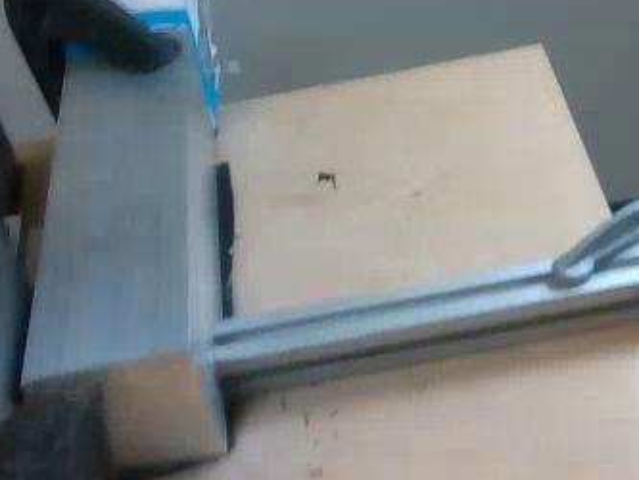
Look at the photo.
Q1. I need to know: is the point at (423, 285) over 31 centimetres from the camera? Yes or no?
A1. Yes

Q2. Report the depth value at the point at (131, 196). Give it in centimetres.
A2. 63 centimetres

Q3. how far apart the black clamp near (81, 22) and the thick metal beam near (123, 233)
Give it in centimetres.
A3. 18 centimetres

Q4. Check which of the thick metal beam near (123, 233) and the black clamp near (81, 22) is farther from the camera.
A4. The black clamp

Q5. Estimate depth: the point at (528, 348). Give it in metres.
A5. 0.60 metres

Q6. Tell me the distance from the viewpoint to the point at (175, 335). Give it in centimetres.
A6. 55 centimetres

